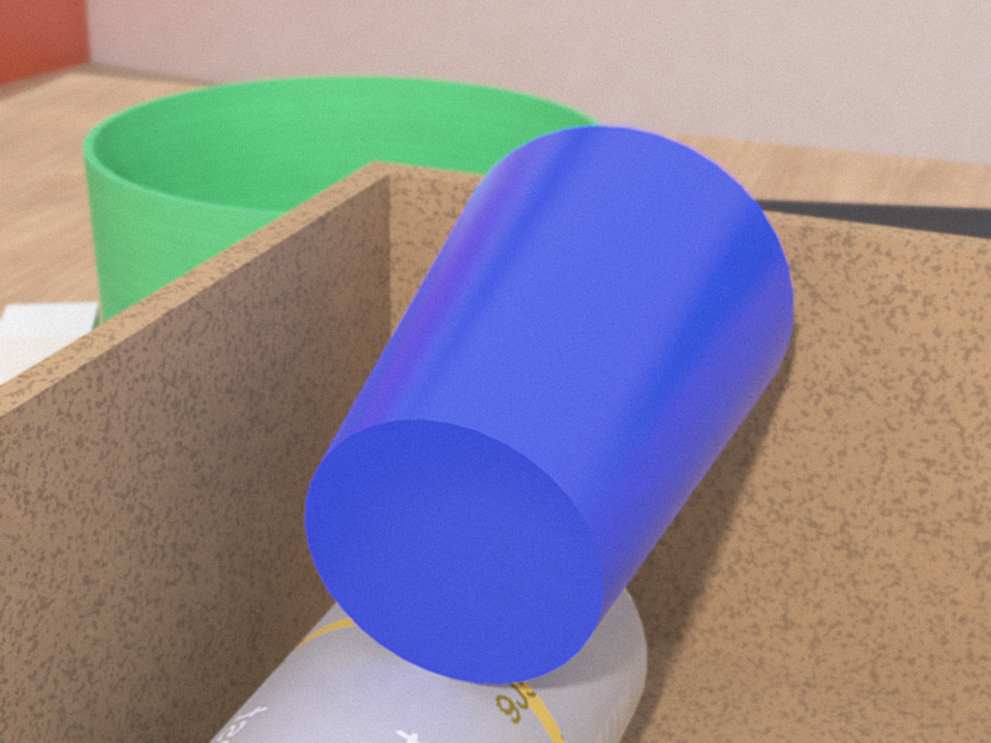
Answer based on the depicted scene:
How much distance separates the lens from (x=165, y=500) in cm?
32.1

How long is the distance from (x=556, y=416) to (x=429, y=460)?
2.3 centimetres

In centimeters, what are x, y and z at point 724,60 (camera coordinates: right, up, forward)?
(53.3, 72.4, 375.5)

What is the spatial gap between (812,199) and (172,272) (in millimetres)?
411

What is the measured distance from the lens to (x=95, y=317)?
0.551 m

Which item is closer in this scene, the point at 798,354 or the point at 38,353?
the point at 798,354

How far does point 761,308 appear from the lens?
328 millimetres

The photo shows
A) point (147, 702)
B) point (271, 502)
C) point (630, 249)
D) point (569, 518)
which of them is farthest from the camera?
point (271, 502)

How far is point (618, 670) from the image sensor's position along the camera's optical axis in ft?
1.088

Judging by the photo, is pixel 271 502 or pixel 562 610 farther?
pixel 271 502

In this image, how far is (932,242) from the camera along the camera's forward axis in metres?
0.357

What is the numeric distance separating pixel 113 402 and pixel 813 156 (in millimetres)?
625

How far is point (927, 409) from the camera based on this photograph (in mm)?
371

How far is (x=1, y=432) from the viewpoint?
26.6 centimetres

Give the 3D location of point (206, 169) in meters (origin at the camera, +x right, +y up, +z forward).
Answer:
(-0.105, 0.073, 0.587)

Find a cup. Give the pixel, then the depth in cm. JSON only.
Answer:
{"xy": [549, 401], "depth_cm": 27.0}

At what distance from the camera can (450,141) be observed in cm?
60.2

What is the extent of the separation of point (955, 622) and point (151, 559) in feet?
0.634
